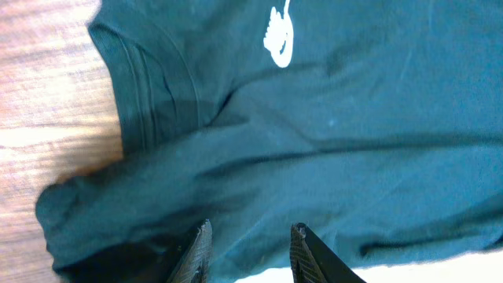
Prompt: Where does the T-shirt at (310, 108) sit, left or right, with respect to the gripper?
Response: right

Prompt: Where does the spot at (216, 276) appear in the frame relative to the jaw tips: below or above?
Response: below

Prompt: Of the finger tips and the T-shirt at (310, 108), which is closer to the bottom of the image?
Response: the finger tips

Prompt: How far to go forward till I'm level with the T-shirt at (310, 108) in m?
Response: 0.135

